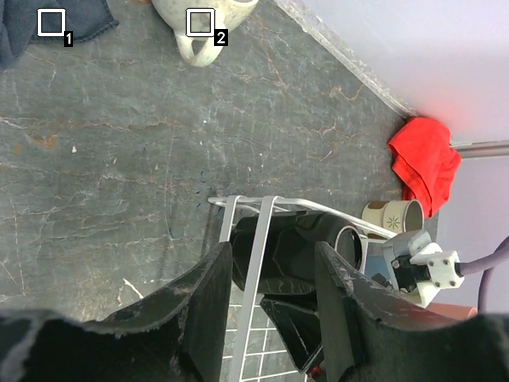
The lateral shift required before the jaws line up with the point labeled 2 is 64mm to the left.
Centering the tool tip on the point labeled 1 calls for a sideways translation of 171mm to the left.
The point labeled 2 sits 293mm from the camera.
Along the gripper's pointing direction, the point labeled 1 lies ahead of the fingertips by 192mm.
